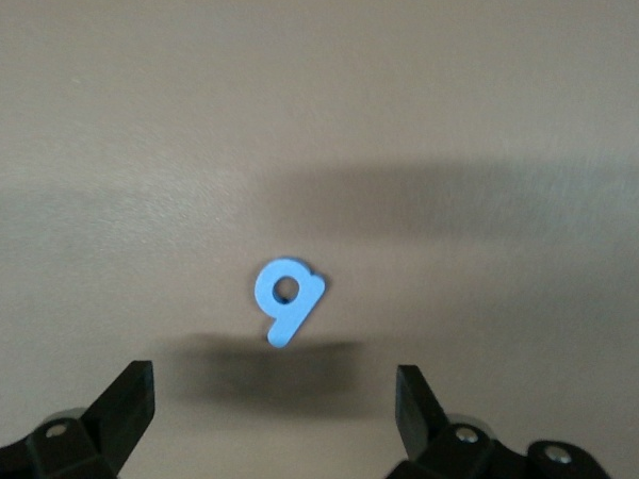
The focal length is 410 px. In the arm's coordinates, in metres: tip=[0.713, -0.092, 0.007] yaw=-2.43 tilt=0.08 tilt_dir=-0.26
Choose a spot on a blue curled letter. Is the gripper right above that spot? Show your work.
Blue curled letter: at (290, 313)
Where the gripper would land: (278, 373)
Offset right in the image ≈ 0.006 m
Offset up in the image ≈ 0.027 m
Image right, in the arm's axes = (cos(yaw), sin(yaw)) = (cos(-2.43), sin(-2.43)) = (-0.757, -0.653)
Image up, in the arm's axes = (-sin(yaw), cos(yaw)) = (0.653, -0.757)
Move = offset right × image right + offset up × image up = 0.006 × (-0.757, -0.653) + 0.027 × (0.653, -0.757) = (0.013, -0.024) m
New position = tip + move = (0.713, -0.092) + (0.013, -0.024) = (0.726, -0.116) m
Distance to move = √(0.013² + (-0.024)²) = 0.027 m
Lined up (within 0.02 m)? 0.027 ≥ 0.02, so no
